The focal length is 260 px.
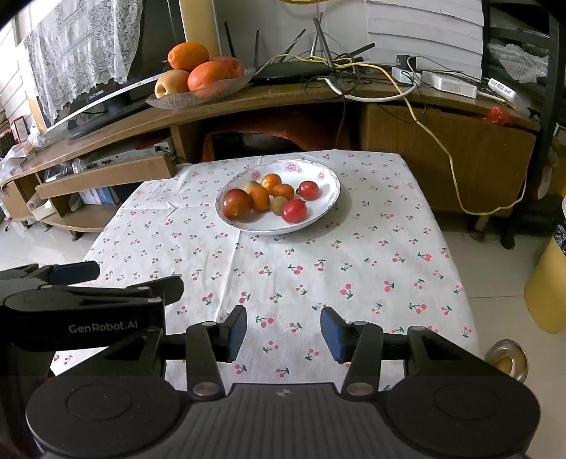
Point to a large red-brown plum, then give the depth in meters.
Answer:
(236, 204), 0.344 meters

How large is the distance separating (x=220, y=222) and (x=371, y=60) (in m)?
0.658

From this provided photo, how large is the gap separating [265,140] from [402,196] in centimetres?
34.7

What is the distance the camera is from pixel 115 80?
510 mm

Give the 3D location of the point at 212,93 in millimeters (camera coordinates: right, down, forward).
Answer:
(-135, -292, 415)

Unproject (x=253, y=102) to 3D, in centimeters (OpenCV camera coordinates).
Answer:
(-5.8, -27.4, 43.6)

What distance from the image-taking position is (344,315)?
9.93 inches

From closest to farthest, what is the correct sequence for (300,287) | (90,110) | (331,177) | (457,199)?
(300,287) < (331,177) < (457,199) < (90,110)

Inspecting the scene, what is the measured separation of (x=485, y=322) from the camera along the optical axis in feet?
1.522

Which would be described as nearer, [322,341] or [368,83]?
[322,341]

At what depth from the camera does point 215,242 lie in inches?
14.24

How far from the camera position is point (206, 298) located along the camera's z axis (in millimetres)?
294

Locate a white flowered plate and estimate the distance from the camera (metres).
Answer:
(329, 201), 0.350 metres

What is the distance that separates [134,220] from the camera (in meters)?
0.429

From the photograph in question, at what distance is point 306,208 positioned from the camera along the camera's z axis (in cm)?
34.2

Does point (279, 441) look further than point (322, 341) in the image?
No

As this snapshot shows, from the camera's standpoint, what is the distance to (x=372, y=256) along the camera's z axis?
30.0 cm

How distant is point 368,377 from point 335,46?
85.7cm

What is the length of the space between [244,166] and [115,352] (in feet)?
1.578
